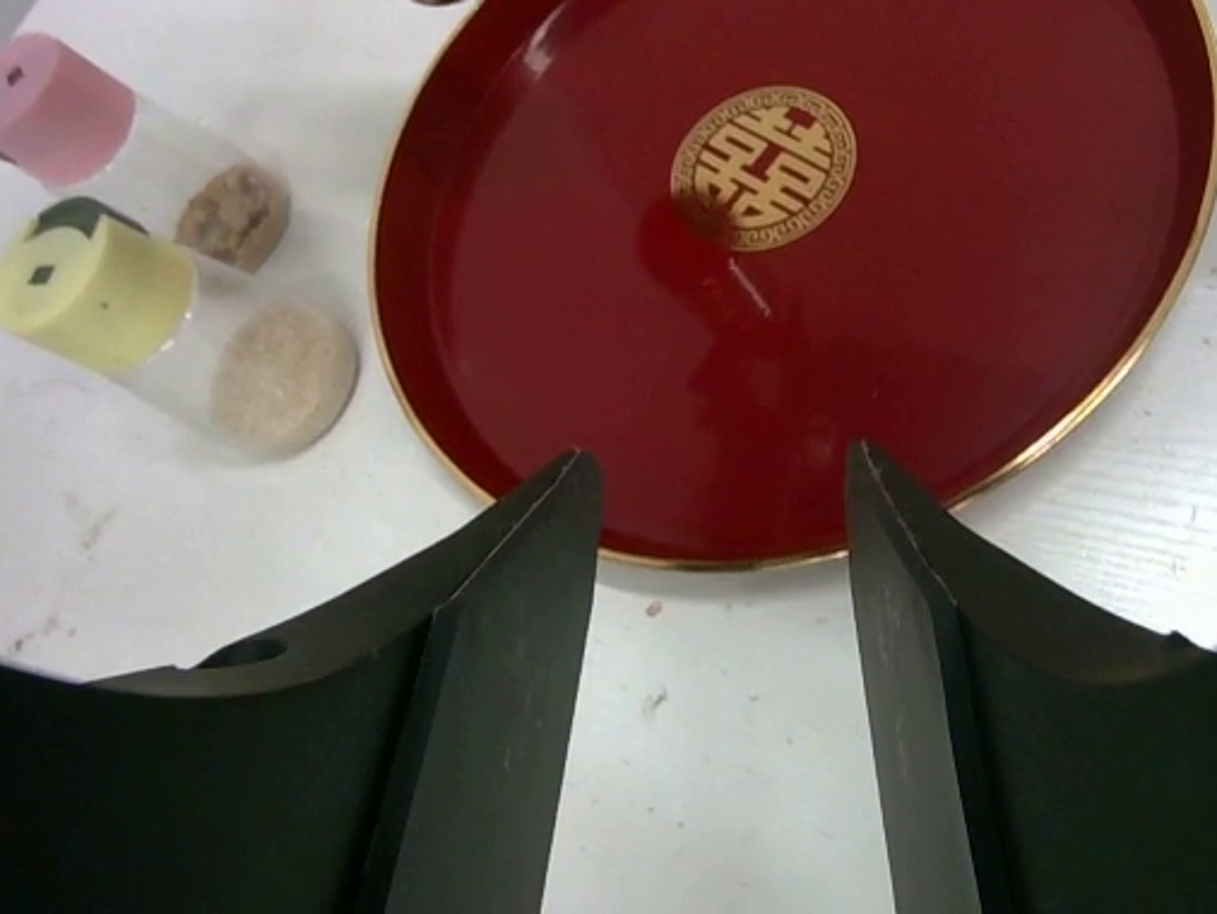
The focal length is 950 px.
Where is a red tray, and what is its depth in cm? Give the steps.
Location: (826, 145)
Edges: (389, 367), (1203, 12)
Apparent size = √((1203 - 389)² + (367 - 12)²) = 888 px
True size ≈ 29.3 cm
Depth = focal length × true size / apparent size = 950 × 29.3 / 888 = 31.3 cm
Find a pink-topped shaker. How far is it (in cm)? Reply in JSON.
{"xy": [61, 119], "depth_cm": 33.4}
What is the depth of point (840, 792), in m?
0.257
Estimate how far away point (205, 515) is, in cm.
36.6
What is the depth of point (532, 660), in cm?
10.7
